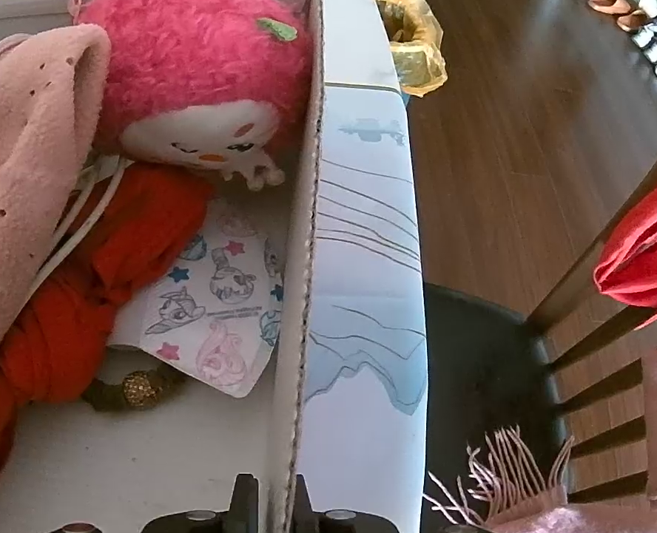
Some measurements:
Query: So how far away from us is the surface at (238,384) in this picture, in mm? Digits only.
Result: 202
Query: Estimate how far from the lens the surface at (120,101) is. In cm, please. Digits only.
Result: 17.1
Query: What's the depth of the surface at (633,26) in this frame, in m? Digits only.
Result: 1.969
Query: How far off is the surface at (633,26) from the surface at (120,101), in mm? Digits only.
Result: 2497
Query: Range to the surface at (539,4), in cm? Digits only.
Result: 194.8
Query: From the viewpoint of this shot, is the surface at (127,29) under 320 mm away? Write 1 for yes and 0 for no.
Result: 1
